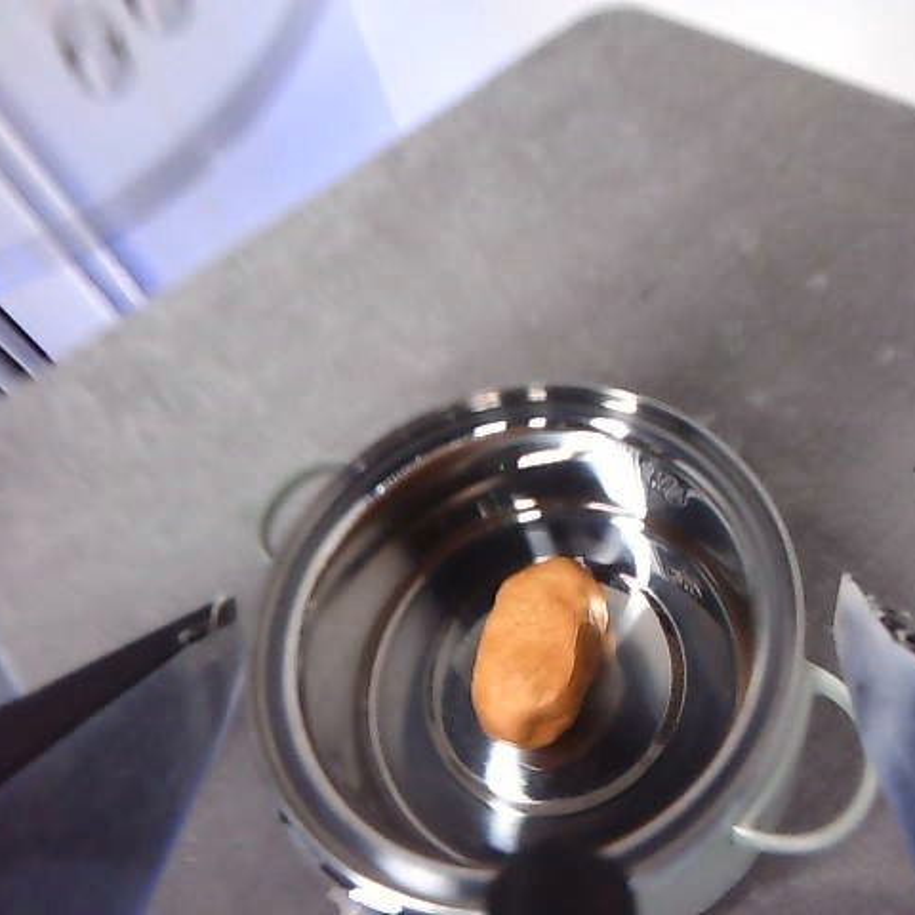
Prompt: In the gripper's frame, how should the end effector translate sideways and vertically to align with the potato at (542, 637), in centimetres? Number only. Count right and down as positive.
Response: [-0.1, 14.5]

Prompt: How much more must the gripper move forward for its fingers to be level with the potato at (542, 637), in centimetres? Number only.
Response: 21.6

